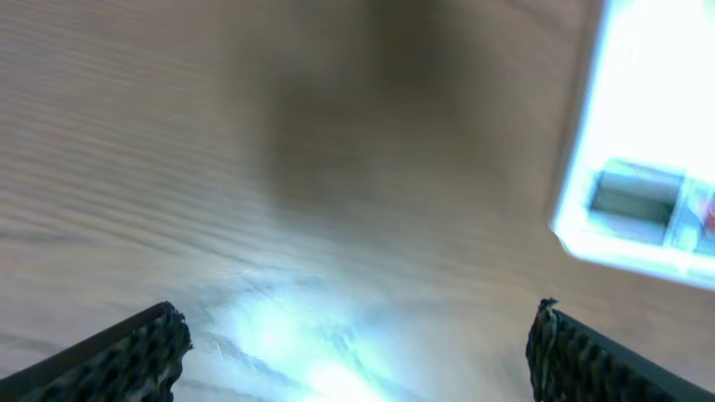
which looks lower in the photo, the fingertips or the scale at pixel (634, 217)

the fingertips

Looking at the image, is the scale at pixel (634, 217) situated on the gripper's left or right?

right

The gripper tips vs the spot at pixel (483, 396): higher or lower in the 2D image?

higher

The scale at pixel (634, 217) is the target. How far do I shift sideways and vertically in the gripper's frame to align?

right: 0.164 metres, then down: 0.031 metres

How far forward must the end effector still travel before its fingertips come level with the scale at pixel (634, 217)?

0.118 metres

